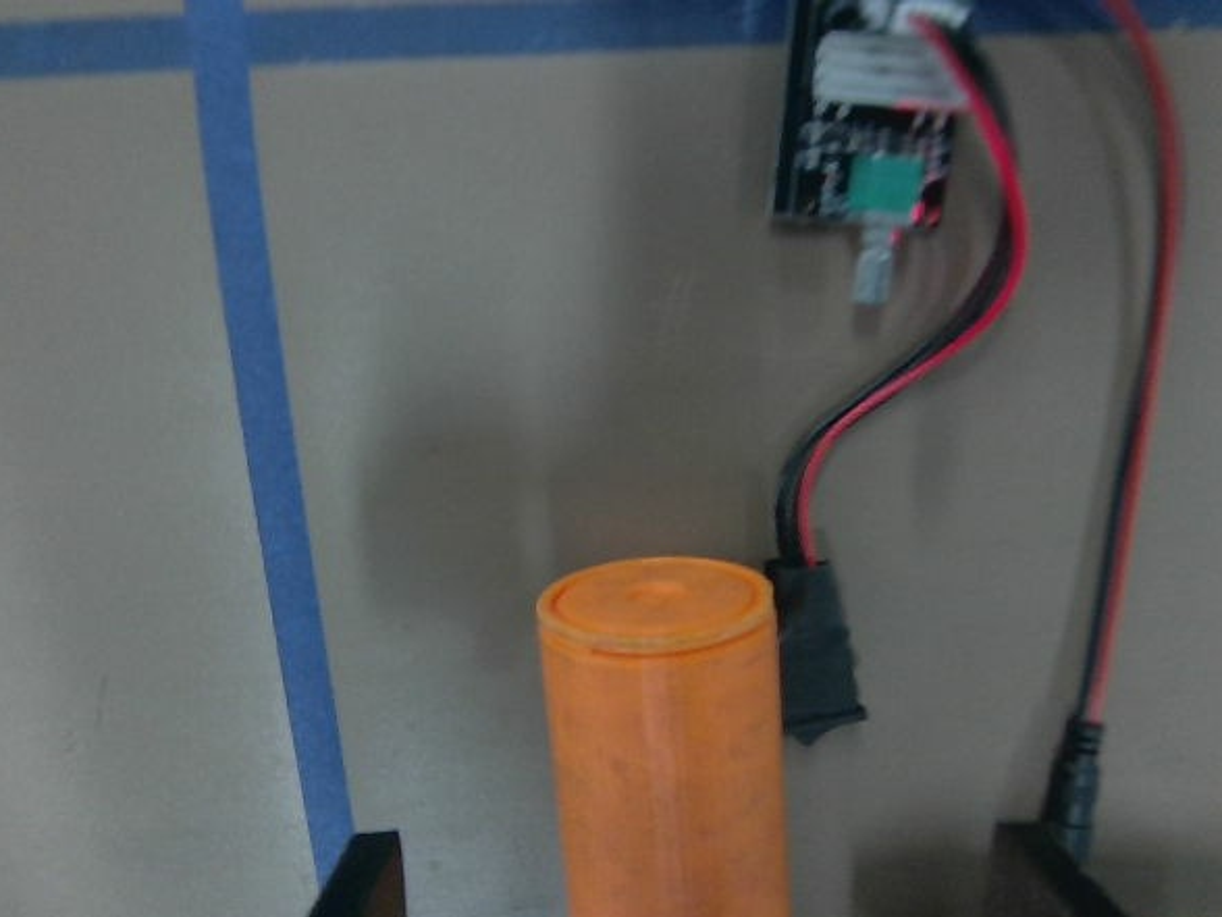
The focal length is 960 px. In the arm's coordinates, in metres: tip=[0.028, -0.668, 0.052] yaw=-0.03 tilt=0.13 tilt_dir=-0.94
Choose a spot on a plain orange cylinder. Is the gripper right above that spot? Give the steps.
Plain orange cylinder: at (657, 645)
Where the gripper would land: (677, 804)
Error right in the picture ≈ -0.003 m
Error up in the picture ≈ 0.031 m
Picture right, in the arm's axes = (cos(yaw), sin(yaw)) = (cos(-0.03), sin(-0.03)) = (1.000, -0.030)
Picture up, in the arm's axes = (-sin(yaw), cos(yaw)) = (0.030, 1.000)
Move = error right × picture right + error up × picture up = -0.003 × (1.000, -0.030) + 0.031 × (0.030, 1.000) = (-0.002, 0.031) m
Goal = tip + move = (0.028, -0.668) + (-0.002, 0.031) = (0.026, -0.637) m
Length of the move = √((-0.002)² + 0.031²) = 0.031 m
Lined up (within 0.02 m)? 0.031 ≥ 0.02, so no
